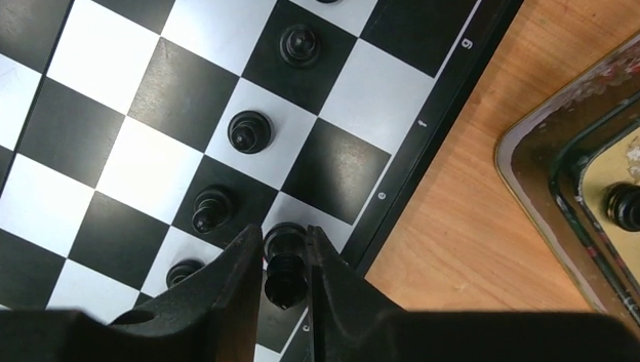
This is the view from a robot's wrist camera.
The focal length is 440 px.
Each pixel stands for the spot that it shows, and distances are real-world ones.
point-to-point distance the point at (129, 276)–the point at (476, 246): 147 mm
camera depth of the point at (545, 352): 32 mm
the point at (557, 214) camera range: 156 mm
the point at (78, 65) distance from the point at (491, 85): 159 mm
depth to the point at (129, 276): 173 mm
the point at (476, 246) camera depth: 197 mm
